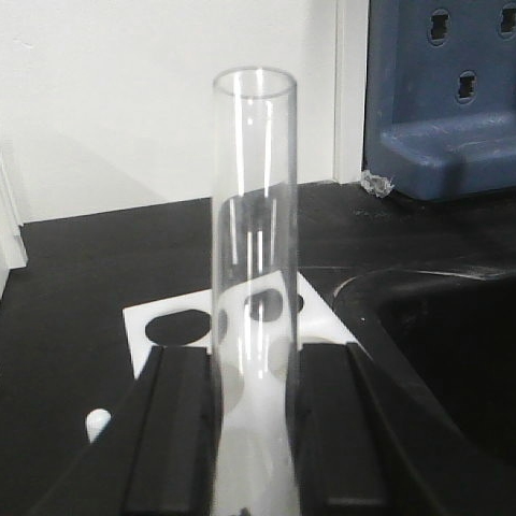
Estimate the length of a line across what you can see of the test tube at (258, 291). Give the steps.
Actual size ≈ 1.7 cm
Opposite edges: (213, 291), (296, 291)
Size in pixels = 296 − 213 = 83 px
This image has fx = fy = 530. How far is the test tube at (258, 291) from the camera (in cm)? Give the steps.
Distance = focal length × actual size ÷ size in pixels = 530 × 1.7 ÷ 83 = 10.9 cm
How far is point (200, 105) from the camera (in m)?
0.487
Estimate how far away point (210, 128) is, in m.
0.498
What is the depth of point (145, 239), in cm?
45.2
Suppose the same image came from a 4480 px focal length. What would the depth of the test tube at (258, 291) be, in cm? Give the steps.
Distance = focal length × actual size ÷ size in pixels = 4480 × 1.7 ÷ 83 = 91.8 cm
